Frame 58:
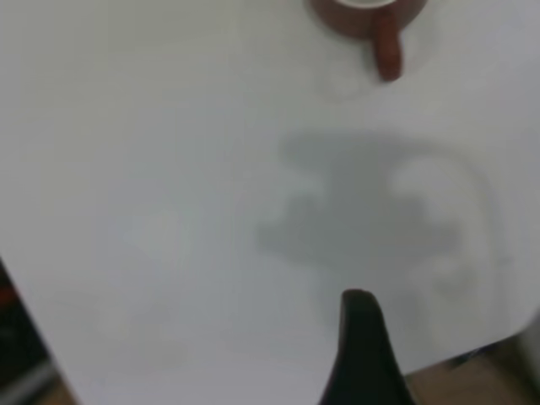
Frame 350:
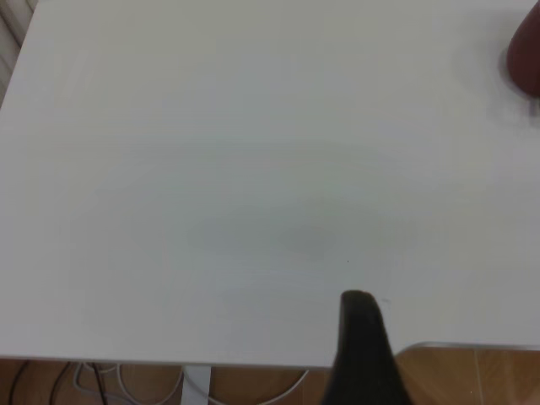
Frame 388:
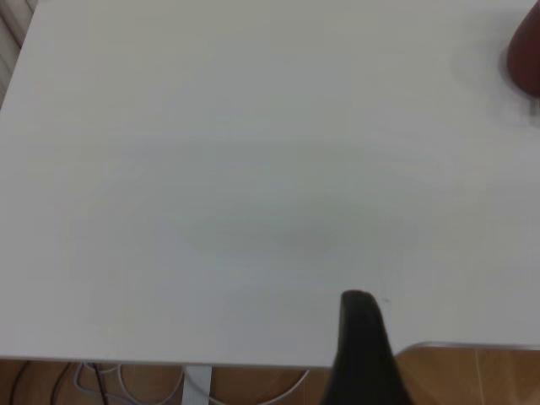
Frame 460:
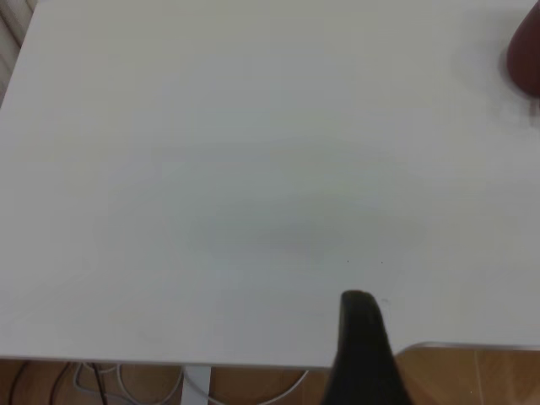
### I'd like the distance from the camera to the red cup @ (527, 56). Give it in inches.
21.2 inches

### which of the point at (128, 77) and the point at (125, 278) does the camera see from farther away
the point at (128, 77)

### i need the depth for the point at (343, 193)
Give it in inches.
20.1 inches

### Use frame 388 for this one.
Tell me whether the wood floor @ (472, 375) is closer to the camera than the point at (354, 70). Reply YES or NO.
NO

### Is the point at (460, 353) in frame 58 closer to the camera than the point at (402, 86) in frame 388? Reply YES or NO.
YES

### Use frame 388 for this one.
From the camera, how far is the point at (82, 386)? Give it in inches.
40.9 inches

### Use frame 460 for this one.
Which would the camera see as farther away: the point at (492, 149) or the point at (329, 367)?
the point at (492, 149)

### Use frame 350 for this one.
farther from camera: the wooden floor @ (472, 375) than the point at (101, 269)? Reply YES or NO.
YES

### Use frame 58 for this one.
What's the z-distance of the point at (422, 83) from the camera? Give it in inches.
16.2 inches

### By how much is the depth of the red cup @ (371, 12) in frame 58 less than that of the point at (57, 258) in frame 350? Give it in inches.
5.2 inches

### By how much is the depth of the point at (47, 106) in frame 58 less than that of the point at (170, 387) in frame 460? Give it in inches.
22.0 inches

